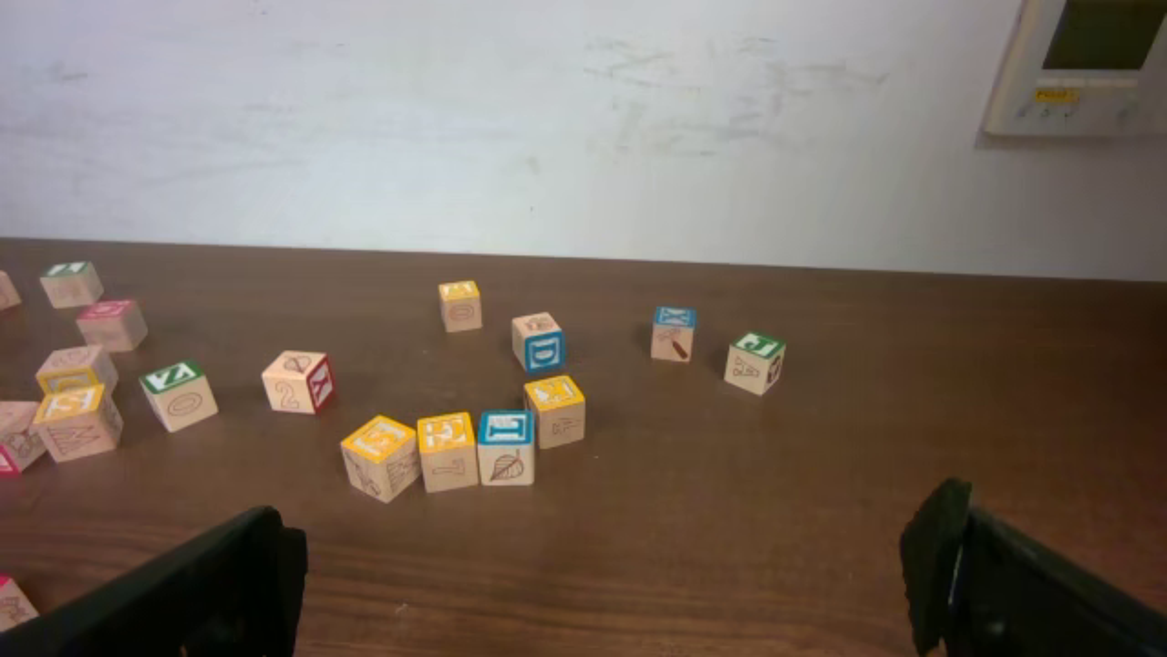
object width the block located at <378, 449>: 1.9 inches.
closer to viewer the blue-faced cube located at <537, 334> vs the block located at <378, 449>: The block.
